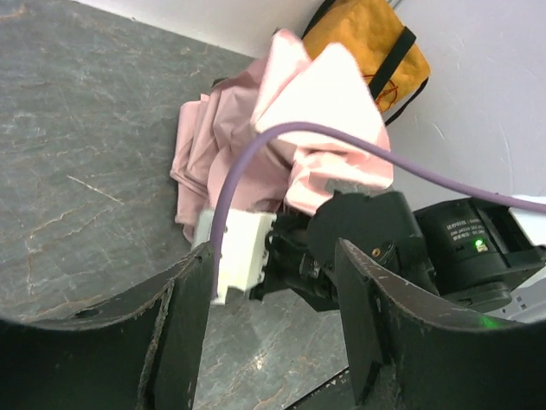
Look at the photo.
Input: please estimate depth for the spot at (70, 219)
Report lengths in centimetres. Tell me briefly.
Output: The spot at (70, 219) sits 37.1 centimetres from the camera.
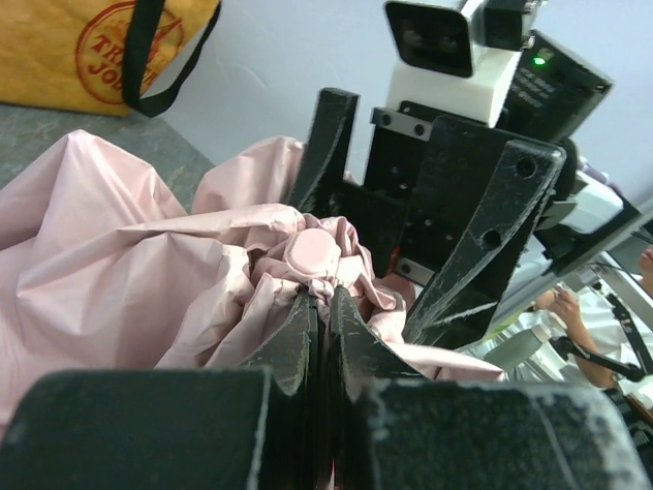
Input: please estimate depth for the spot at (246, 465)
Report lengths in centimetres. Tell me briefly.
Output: The spot at (246, 465) sits 3.2 centimetres from the camera.
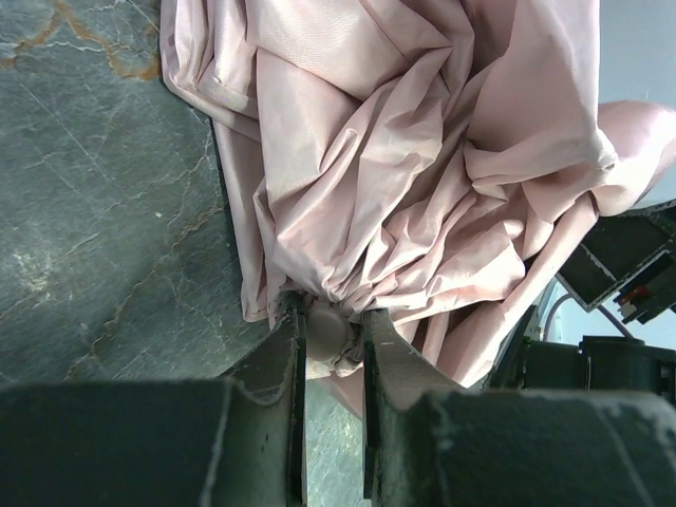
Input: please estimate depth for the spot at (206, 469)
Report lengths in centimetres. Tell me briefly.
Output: The spot at (206, 469) sits 3.0 centimetres from the camera.
